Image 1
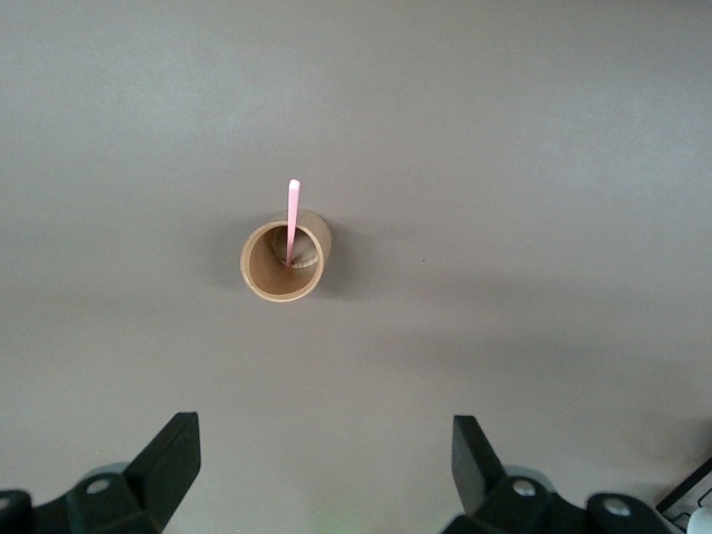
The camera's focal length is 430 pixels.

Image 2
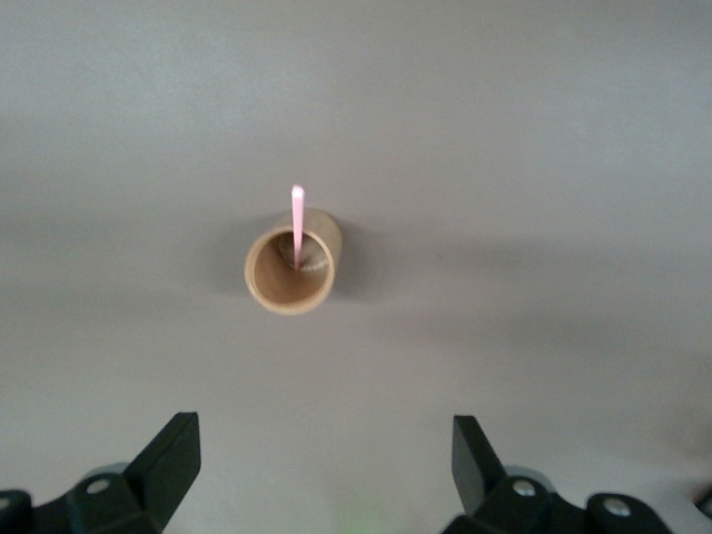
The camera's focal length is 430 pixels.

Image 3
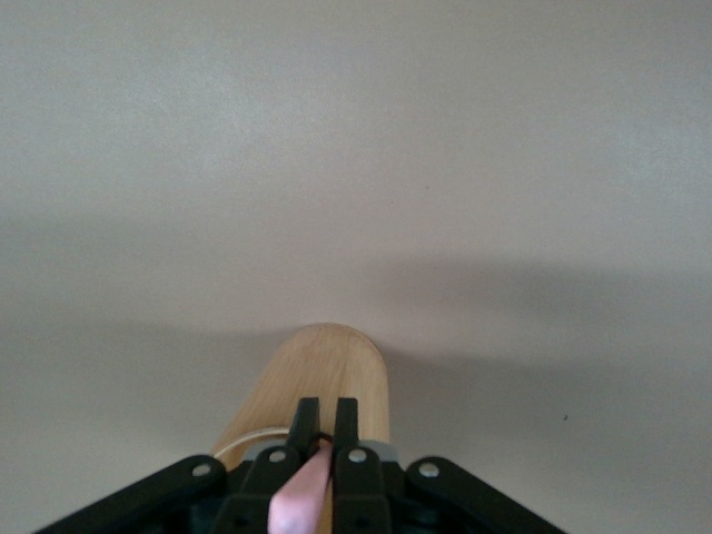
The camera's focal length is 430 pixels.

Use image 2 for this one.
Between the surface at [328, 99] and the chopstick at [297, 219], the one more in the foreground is the chopstick at [297, 219].
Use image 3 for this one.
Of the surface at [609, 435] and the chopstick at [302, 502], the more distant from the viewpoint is the surface at [609, 435].
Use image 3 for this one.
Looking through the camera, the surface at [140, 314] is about 29.8cm away.
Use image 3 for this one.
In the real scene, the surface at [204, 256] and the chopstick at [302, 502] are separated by 21.7cm, point to point.
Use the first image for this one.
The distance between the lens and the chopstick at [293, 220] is 41.8cm.
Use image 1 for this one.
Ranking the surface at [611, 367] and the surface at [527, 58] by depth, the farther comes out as the surface at [611, 367].
